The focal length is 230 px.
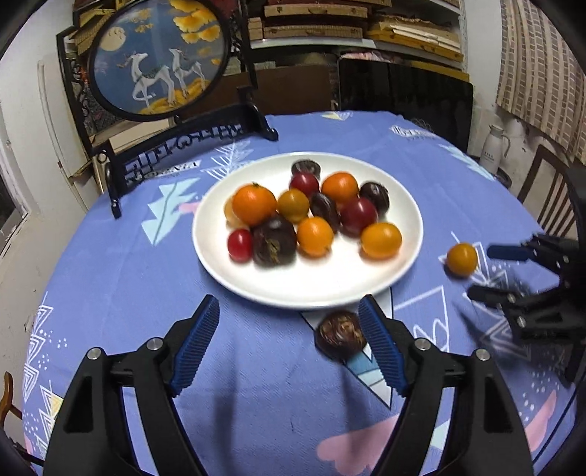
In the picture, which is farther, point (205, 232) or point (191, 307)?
point (205, 232)

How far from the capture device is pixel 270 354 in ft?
0.54

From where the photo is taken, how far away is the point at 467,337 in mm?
150

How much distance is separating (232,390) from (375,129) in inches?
22.70

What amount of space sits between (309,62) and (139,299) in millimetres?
1298

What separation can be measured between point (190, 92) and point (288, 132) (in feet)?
0.83

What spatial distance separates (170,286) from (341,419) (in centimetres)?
20.8

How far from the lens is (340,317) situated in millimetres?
166

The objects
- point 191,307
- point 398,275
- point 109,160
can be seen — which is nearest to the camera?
point 398,275

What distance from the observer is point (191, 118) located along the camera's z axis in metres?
0.40

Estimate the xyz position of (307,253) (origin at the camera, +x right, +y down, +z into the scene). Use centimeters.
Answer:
(1.5, 1.6, 23.0)

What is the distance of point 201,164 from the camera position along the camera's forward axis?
42.8 centimetres

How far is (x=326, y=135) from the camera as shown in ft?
1.58

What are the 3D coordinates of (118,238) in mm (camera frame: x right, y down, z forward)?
(-277, 0, 284)

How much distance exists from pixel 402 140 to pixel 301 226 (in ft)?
1.27

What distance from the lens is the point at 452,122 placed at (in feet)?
3.50

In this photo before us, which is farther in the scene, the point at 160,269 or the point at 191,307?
the point at 160,269

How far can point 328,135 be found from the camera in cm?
48.1

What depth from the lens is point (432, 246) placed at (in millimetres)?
232

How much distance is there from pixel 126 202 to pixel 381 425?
0.51 metres

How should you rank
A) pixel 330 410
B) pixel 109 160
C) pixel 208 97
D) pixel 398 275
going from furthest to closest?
pixel 208 97 → pixel 109 160 → pixel 398 275 → pixel 330 410

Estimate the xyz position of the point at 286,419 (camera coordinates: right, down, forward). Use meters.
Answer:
(-0.004, 0.130, 0.126)

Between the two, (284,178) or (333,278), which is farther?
(284,178)
